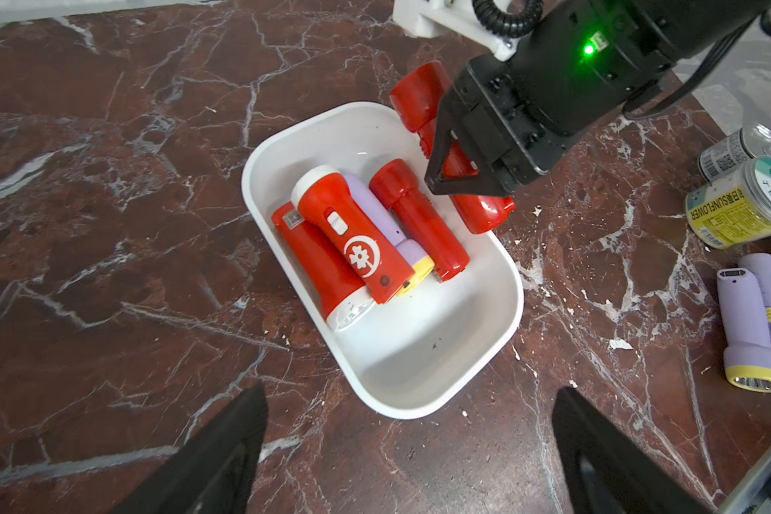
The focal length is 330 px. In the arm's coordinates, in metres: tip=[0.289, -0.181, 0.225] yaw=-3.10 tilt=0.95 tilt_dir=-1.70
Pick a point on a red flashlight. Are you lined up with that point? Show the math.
Red flashlight: pixel (323, 202)
Spot straight below the gripper: (360, 396)
Offset right in the picture ≈ -0.038 m
Offset up in the picture ≈ 0.134 m
Picture right, in the arm's axes = (cos(yaw), sin(yaw)) = (cos(-3.10), sin(-3.10)) = (-0.999, -0.042)
Picture up, in the arm's axes = (-sin(yaw), cos(yaw)) = (0.042, -0.999)
Move = offset right * picture right + offset up * picture up = -0.038 * (-0.999, -0.042) + 0.134 * (0.042, -0.999) = (0.044, -0.132) m
Goal = tip + move = (0.289, -0.181) + (0.044, -0.132) = (0.333, -0.313) m
Distance to move = sqrt(0.044^2 + (-0.132)^2) = 0.139 m
Lined up (within 0.02 m)? 0.139 >= 0.02, so no
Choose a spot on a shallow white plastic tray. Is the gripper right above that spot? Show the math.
Shallow white plastic tray: pixel (425, 340)
Spot straight below the gripper: (360, 396)
Offset right in the picture ≈ 0.065 m
Offset up in the picture ≈ 0.043 m
Picture right, in the arm's axes = (cos(yaw), sin(yaw)) = (cos(-3.10), sin(-3.10)) = (-0.999, -0.042)
Picture up, in the arm's axes = (-sin(yaw), cos(yaw)) = (0.042, -0.999)
Move = offset right * picture right + offset up * picture up = 0.065 * (-0.999, -0.042) + 0.043 * (0.042, -0.999) = (-0.063, -0.046) m
Goal = tip + move = (0.289, -0.181) + (-0.063, -0.046) = (0.226, -0.227) m
Distance to move = sqrt((-0.063)^2 + (-0.046)^2) = 0.078 m
Lined up (within 0.02 m)? 0.078 >= 0.02, so no
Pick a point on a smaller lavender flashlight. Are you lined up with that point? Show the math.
Smaller lavender flashlight: pixel (754, 364)
Spot straight below the gripper: (360, 396)
Offset right in the picture ≈ 0.399 m
Offset up in the picture ≈ 0.023 m
Picture right, in the arm's axes = (cos(yaw), sin(yaw)) = (cos(-3.10), sin(-3.10)) = (-0.999, -0.042)
Picture up, in the arm's axes = (-sin(yaw), cos(yaw)) = (0.042, -0.999)
Move = offset right * picture right + offset up * picture up = 0.399 * (-0.999, -0.042) + 0.023 * (0.042, -0.999) = (-0.398, -0.040) m
Goal = tip + move = (0.289, -0.181) + (-0.398, -0.040) = (-0.109, -0.221) m
Distance to move = sqrt((-0.398)^2 + (-0.040)^2) = 0.400 m
Lined up (within 0.02 m)? 0.400 >= 0.02, so no
